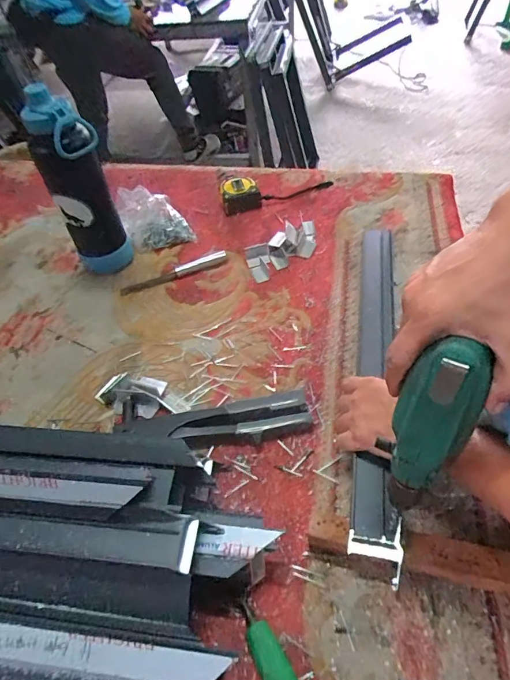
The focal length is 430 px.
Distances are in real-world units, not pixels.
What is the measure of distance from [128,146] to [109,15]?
38.60 inches

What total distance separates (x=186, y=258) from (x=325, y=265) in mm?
253

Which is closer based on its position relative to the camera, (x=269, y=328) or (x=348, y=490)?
(x=348, y=490)

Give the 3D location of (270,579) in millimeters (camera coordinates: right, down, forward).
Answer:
(17, 251, 448)

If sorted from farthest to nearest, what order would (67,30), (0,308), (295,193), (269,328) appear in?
1. (67,30)
2. (295,193)
3. (0,308)
4. (269,328)

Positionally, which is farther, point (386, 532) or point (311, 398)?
point (311, 398)

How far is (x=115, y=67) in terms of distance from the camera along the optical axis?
2.120 metres

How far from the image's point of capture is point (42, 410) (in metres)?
0.610

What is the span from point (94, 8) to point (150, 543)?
2.005m

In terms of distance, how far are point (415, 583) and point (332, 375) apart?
0.266 m

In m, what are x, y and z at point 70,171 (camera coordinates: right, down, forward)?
(-0.266, -0.243, 0.617)

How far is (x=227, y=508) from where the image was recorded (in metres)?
0.500

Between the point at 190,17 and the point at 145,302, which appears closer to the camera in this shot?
the point at 145,302

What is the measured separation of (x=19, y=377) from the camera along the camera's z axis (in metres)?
0.656

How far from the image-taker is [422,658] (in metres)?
0.399

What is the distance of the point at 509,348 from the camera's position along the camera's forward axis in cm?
28.2

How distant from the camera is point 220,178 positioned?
936mm

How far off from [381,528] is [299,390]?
201mm

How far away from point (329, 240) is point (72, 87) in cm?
220.4

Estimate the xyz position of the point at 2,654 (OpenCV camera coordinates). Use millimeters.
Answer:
(-226, 281, 382)

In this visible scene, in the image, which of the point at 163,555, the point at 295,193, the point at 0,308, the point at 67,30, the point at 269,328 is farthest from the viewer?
the point at 67,30

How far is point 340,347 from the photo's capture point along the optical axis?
2.091 ft

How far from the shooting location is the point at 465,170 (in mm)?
2329
